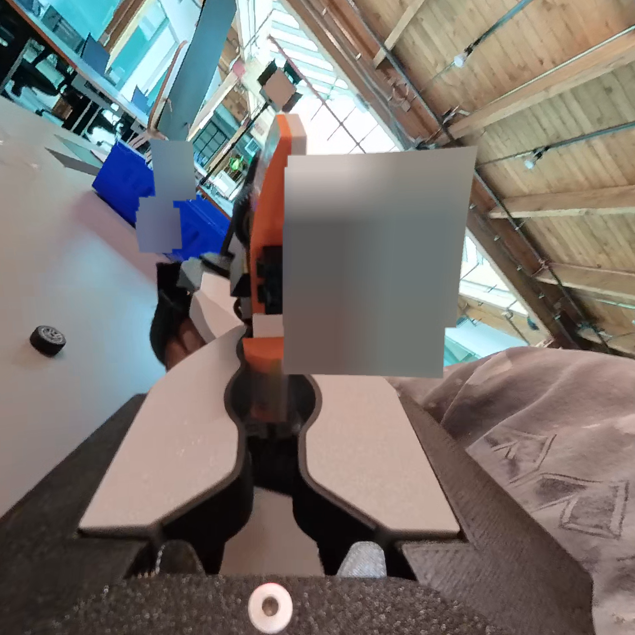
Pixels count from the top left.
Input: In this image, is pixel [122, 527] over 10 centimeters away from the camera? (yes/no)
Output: no
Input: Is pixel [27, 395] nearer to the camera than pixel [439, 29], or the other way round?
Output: pixel [27, 395]
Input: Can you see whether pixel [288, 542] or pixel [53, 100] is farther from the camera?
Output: pixel [53, 100]
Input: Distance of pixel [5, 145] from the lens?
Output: 48.3 centimeters
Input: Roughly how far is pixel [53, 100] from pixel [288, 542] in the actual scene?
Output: 559.2 centimeters
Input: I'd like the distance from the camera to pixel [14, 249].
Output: 30.2 centimeters
